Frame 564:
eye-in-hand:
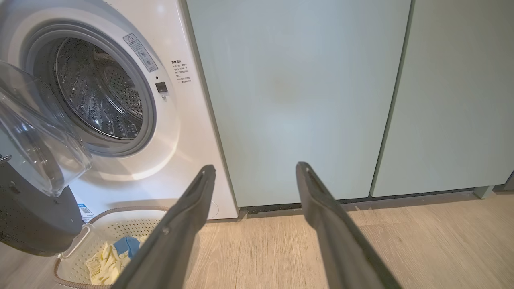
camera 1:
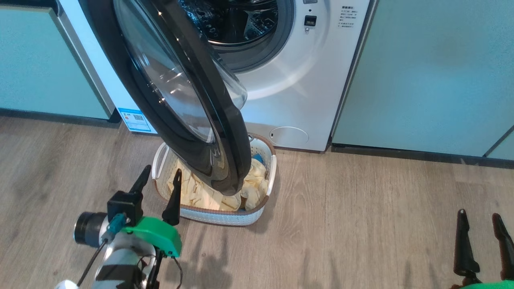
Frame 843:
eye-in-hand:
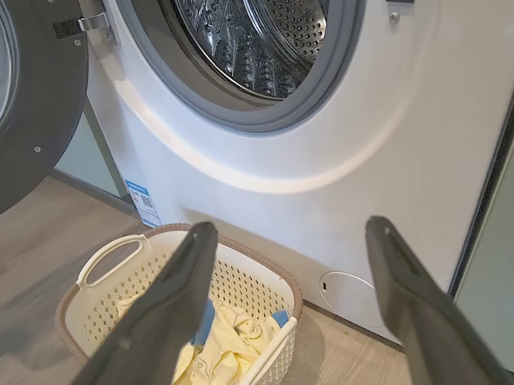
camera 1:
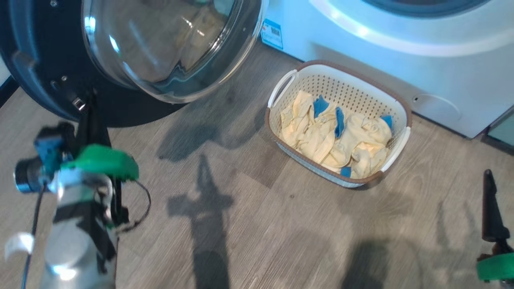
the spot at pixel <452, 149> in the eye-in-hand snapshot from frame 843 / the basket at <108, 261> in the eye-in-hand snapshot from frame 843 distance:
49 centimetres
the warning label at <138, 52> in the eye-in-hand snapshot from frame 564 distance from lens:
42 centimetres
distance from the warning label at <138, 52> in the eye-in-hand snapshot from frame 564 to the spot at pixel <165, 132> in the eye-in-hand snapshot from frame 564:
20 centimetres
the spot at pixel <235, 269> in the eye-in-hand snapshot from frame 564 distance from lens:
56 centimetres
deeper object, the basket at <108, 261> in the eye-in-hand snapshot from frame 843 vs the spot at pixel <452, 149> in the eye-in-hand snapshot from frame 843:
the basket at <108, 261> in the eye-in-hand snapshot from frame 843
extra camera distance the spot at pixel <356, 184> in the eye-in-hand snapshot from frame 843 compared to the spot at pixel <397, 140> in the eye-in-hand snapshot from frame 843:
6 centimetres
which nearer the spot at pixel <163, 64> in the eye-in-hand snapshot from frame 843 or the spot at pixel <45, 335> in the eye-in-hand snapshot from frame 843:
the spot at pixel <163, 64> in the eye-in-hand snapshot from frame 843
